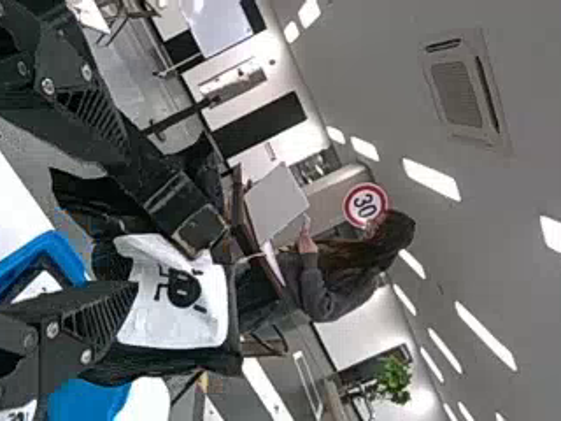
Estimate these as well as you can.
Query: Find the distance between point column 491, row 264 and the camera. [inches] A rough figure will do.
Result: 155 inches
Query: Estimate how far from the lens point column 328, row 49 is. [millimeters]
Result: 5616 millimeters
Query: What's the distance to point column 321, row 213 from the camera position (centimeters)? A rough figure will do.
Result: 716 centimeters
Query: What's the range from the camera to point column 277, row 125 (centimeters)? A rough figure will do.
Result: 763 centimeters
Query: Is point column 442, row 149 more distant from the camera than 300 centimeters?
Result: yep
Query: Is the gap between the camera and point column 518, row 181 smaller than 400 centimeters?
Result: yep
